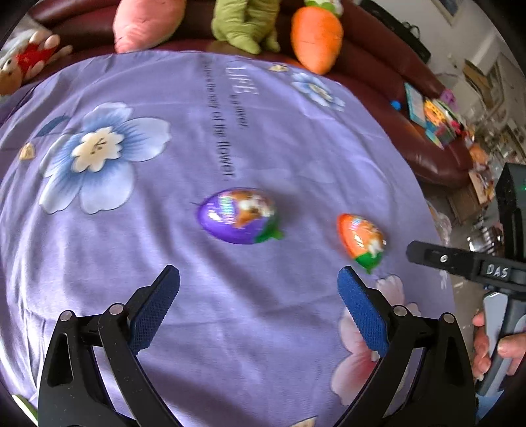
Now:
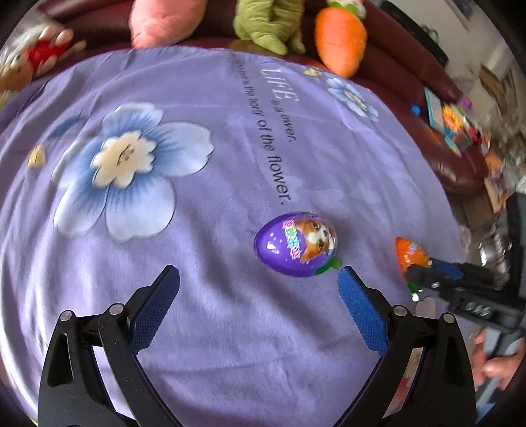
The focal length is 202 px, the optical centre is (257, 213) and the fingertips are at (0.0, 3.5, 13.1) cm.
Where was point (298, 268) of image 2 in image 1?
[236, 235]
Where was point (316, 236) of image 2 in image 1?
[248, 203]
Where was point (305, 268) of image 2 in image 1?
[243, 236]
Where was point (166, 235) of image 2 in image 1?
[125, 208]
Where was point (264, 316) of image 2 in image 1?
[202, 278]
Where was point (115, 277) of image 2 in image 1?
[84, 243]
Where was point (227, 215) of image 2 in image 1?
[176, 191]
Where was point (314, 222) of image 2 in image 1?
[249, 192]
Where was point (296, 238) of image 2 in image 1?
[232, 205]
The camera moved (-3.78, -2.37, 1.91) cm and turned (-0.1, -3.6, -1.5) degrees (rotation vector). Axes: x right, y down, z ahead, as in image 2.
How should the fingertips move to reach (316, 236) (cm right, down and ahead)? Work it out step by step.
Match in image 1: (248, 203)
Lens distortion: small
Without the rotation = (248, 203) rotated by (0.1, 3.6, 1.5) degrees = (261, 203)
Parallax in x = 261 - 316 = -55 px
Pixels from centre = 261 - 257 = 4 px
Depth = (focal length · move right - pixels from centre · move ahead) / parallax = (202 · (-3.78) - 4 · 1.91) / (-55) = (-763.56 - 7.64) / (-55) = -771.2 / (-55) = 14.0 cm
Right of the camera = (x - centre x) · depth / focal length = (316 - 257) · 14.0 / 202 = 4.1 cm
Down from the camera = (y - centre y) · depth / focal length = (236 - 213) · 14.0 / 202 = 1.6 cm
Offset = (right, down, depth) - fingertips = (4.1, 1.6, 14.0) - (0.0, 3.5, 13.1) = (4.1, -1.9, 0.9) cm
Between the fingers? maybe
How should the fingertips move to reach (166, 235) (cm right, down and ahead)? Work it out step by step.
Match in image 1: (125, 208)
Lens distortion: too large to triangulate
Depth by eye ≈ 13.5 cm
Right of the camera ≈ -6.5 cm
Down from the camera ≈ 1.6 cm
Offset = (right, down, depth) - fingertips = (-6.5, 1.6, 13.5) - (0.0, 3.5, 13.1) = (-6.5, -1.9, 0.4) cm
Between the fingers? no
